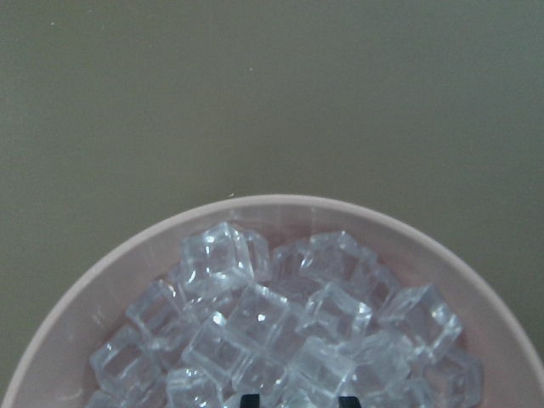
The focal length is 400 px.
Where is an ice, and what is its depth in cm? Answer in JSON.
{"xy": [116, 357], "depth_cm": 17.2}
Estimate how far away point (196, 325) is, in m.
0.173
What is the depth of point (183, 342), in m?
0.171
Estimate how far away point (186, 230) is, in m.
0.201
